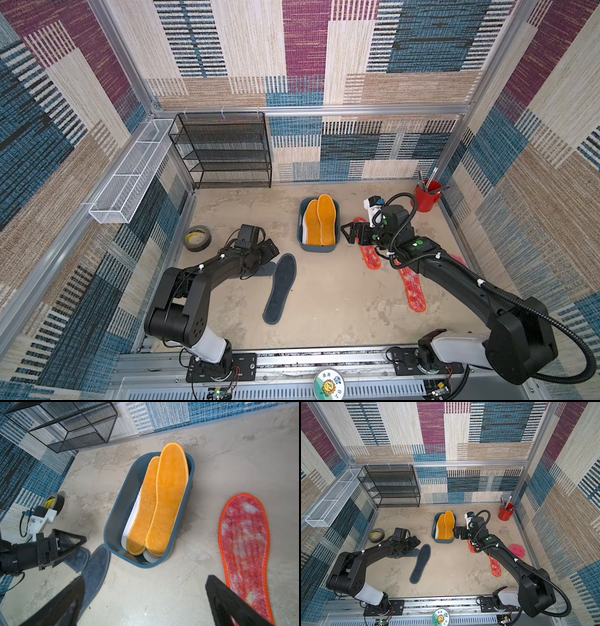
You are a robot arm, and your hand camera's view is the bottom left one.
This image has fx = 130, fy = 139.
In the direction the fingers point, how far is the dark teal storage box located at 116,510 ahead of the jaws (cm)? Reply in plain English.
22.2 cm more.
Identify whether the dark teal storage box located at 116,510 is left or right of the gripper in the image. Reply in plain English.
The answer is left.
